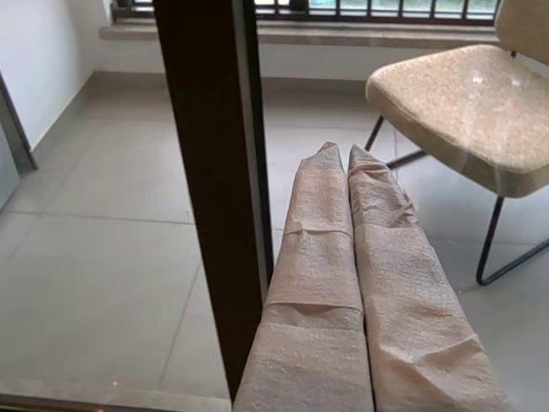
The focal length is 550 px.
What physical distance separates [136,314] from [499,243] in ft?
3.069

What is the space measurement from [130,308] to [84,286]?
0.530ft

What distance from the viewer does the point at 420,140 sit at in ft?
4.217

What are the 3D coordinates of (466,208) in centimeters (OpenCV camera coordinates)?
(51.8, 1.1, 146.7)

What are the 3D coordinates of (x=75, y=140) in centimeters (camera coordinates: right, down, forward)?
(-65.7, -21.4, 186.0)

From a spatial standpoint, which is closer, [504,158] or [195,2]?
[195,2]

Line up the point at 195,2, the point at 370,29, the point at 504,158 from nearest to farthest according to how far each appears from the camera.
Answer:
the point at 195,2
the point at 504,158
the point at 370,29

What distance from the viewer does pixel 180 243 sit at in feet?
4.973

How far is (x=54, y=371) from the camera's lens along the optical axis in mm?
1299

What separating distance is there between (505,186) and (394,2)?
887 millimetres

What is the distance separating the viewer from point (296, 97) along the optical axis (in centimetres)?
191.7

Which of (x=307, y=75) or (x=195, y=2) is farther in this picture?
(x=307, y=75)

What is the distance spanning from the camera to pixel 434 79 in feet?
4.396

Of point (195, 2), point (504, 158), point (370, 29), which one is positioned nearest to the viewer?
point (195, 2)

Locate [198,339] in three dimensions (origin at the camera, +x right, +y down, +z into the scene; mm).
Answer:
(-174, 313, 1294)

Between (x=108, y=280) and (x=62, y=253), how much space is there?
7.08 inches

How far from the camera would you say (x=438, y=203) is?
4.890ft

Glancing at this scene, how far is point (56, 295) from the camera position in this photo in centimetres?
145.1

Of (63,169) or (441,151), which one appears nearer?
(441,151)

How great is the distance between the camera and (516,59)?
1.428m

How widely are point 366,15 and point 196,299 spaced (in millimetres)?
1093

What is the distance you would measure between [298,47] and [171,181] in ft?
2.001

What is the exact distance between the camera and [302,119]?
1.839 metres
